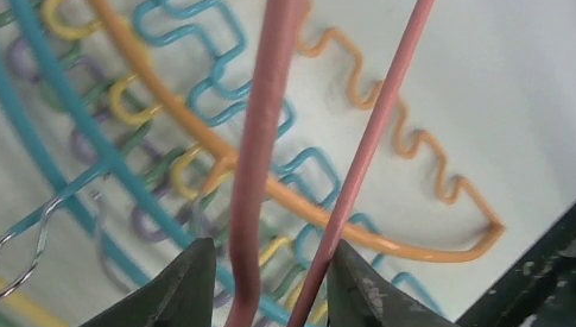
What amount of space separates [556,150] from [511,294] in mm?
125

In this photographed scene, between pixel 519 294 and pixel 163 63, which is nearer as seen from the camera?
pixel 163 63

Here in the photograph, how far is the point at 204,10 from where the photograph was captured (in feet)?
0.90

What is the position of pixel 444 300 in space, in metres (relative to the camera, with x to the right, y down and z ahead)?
(0.109, 0.095, 0.355)

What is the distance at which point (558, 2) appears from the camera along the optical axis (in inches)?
17.21

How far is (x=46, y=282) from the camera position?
232mm

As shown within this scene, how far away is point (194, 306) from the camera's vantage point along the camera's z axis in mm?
106

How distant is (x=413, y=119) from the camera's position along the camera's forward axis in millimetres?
350

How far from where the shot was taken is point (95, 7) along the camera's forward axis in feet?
0.74

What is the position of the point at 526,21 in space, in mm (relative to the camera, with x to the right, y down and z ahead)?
(189, -112, 415)

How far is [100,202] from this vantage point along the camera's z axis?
245mm

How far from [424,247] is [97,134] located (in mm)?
231

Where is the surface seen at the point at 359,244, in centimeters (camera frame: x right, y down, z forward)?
(4.1, 4.6, 29.4)

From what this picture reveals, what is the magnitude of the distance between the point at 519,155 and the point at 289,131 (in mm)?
207

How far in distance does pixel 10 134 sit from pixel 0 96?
1.50 inches

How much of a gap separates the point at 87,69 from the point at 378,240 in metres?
0.18

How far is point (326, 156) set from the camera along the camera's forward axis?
31.0 centimetres

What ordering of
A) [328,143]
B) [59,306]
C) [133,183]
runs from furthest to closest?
1. [328,143]
2. [59,306]
3. [133,183]

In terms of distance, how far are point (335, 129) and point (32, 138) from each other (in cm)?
17.5

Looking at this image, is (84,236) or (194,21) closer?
(84,236)

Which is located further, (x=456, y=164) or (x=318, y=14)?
(x=456, y=164)

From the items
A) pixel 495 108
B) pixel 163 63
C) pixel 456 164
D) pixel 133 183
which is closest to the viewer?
pixel 133 183

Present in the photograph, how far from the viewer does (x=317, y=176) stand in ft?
1.01
